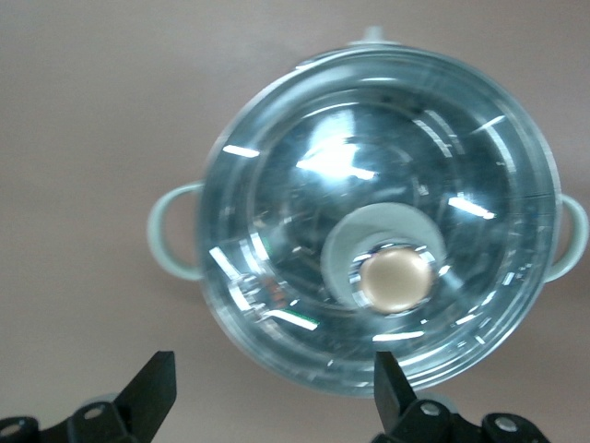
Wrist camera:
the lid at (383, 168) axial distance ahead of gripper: 14.1 cm
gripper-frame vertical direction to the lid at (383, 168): Up
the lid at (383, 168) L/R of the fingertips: Right
